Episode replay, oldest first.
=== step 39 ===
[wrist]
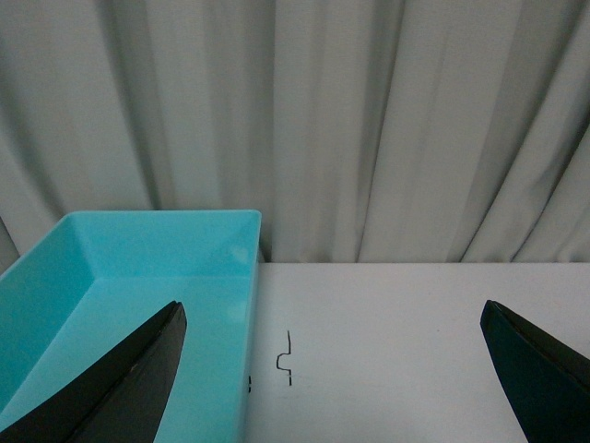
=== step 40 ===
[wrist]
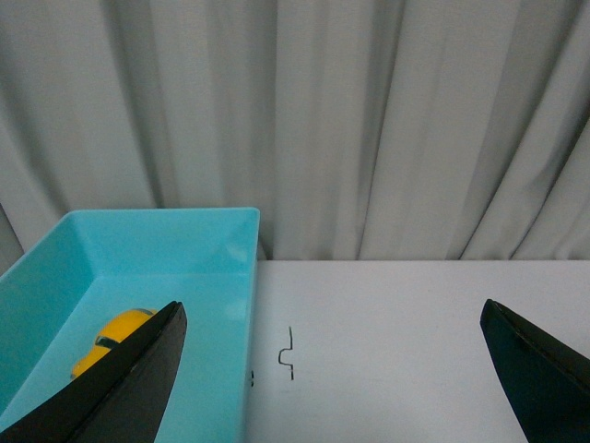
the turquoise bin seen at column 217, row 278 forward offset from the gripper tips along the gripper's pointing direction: 12.6 inches
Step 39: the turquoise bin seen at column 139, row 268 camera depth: 19.3 inches
